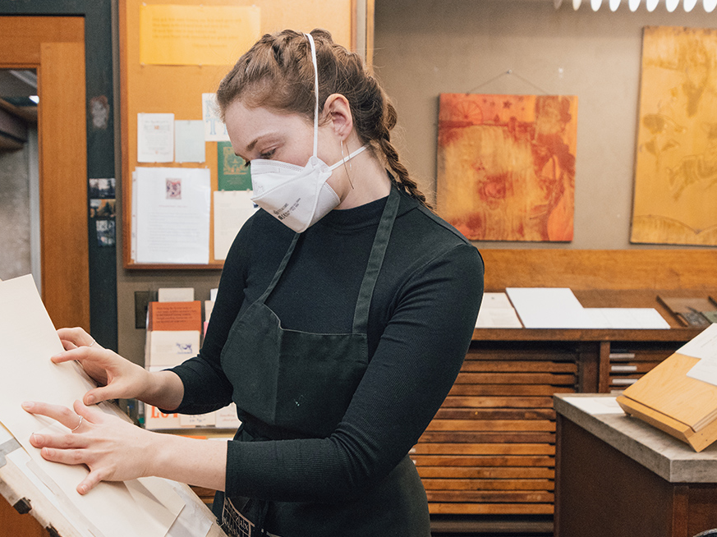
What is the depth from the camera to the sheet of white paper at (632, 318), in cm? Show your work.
Edge pixels: (589, 318), (663, 318)
Physical size parallel to the image plane ≈ 35.2 cm
Size in pixels = 663 - 589 = 74 px
Focal length ≈ 740 px
Depth = focal length * physical size / size in pixels = 740 * 35.2 / 74 = 352.0 cm
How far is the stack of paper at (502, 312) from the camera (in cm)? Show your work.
Edge pixels: (475, 326), (523, 326)
Physical size parallel to the image plane ≈ 22.1 cm
Size in pixels = 523 - 475 = 48 px
Depth = focal length * physical size / size in pixels = 740 * 22.1 / 48 = 340.7 cm
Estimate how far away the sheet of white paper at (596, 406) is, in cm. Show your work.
Edge pixels: (562, 397), (624, 413)
Physical size parallel to the image plane ≈ 21.7 cm
Size in pixels = sqrt((624 - 562)^2 + (413 - 397)^2) = 64 px
Depth = focal length * physical size / size in pixels = 740 * 21.7 / 64 = 250.9 cm
